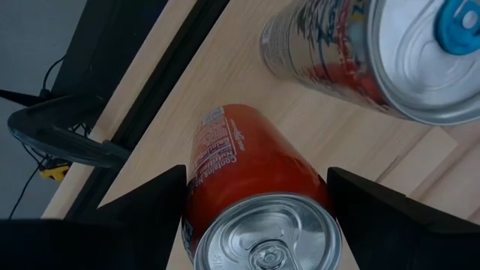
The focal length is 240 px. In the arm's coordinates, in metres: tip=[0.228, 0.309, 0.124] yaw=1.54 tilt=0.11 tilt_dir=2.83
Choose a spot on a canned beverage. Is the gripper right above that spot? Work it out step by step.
Canned beverage: at (259, 225)
Spot straight below the gripper: (263, 179)
Gap right in the picture: about -0.005 m
Gap up in the picture: about 0.000 m
Picture right, in the arm's axes = (cos(yaw), sin(yaw)) = (cos(1.54), sin(1.54)) = (0.031, 1.000)
Picture up, in the arm's axes = (-sin(yaw), cos(yaw)) = (-1.000, 0.031)
Move = gap right * picture right + gap up * picture up = -0.005 * (0.031, 1.000) + 0.000 * (-1.000, 0.031) = (0.000, -0.005) m
Target = tip + move = (0.228, 0.309) + (0.000, -0.005) = (0.228, 0.304) m
Length of the move = sqrt(0.000^2 + (-0.005)^2) = 0.005 m
Lined up (within 0.02 m)? 0.005 < 0.02, so yes
